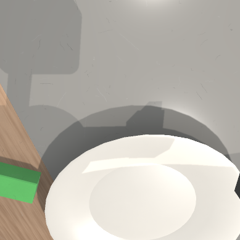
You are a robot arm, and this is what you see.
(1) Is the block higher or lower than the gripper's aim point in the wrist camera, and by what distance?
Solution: down 8.1cm
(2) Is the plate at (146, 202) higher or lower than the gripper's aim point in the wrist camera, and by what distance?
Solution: down 11.7cm
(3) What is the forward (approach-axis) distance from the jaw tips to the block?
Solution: 8.0cm
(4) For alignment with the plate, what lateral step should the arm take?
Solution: right 4.3cm
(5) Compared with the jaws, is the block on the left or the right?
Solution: left
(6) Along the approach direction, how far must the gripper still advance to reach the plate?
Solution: 9.2cm
